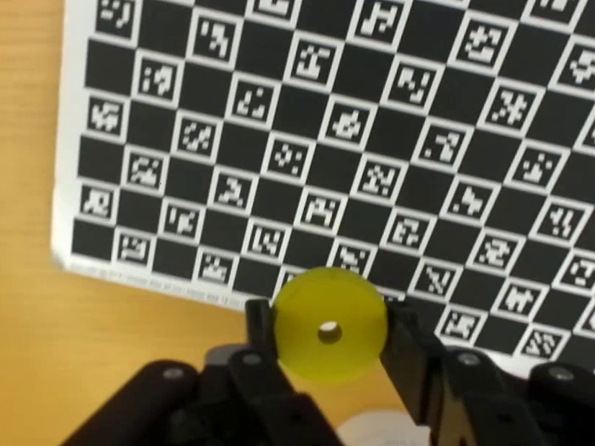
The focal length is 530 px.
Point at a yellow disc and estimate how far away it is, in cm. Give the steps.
Position in the image: (328, 305)
Opposite edges: (330, 268), (330, 381)
Span in the image = 381 - 268 = 113 px
Actual span ≈ 3.7 cm
Depth = focal length * actual span / span in the image = 530 * 3.7 / 113 = 17.4 cm
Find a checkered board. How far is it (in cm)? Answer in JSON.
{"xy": [434, 145], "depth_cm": 21.9}
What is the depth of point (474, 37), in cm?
20.1
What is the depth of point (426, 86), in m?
0.210
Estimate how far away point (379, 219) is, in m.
0.236
